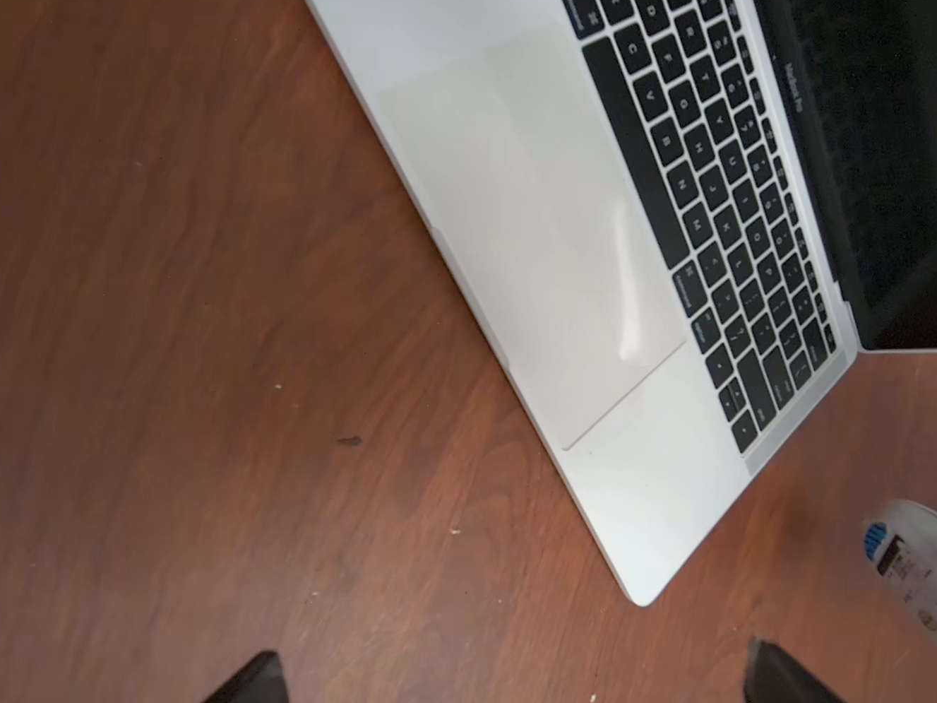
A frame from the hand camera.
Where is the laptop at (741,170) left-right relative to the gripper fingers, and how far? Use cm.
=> Right by 11.1 centimeters.
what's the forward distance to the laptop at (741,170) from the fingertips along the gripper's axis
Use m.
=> 0.199 meters.
